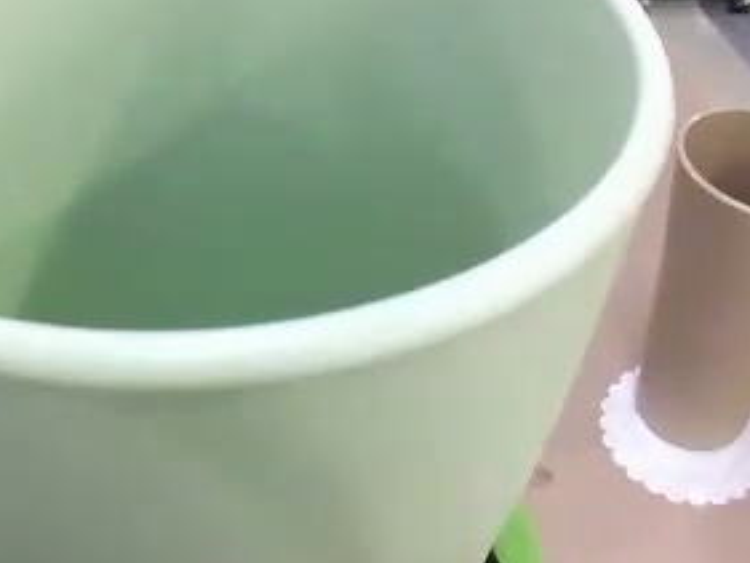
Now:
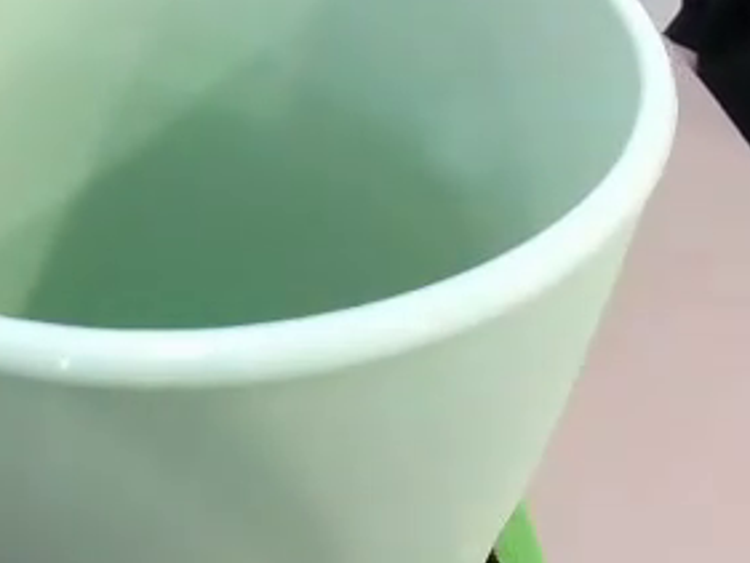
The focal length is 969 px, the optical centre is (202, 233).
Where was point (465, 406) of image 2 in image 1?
on the gripper
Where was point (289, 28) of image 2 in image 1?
moved
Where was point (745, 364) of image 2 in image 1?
out of view
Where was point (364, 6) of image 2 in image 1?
moved
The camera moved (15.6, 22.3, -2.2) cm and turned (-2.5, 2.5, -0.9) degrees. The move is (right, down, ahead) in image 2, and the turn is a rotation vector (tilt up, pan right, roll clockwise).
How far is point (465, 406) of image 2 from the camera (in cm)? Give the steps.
Same point in image 1: it moves with the camera, so can't triangulate
Depth: about 6.3 cm
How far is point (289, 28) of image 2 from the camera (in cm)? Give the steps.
Same point in image 1: it moved, so can't triangulate
Depth: about 11.7 cm
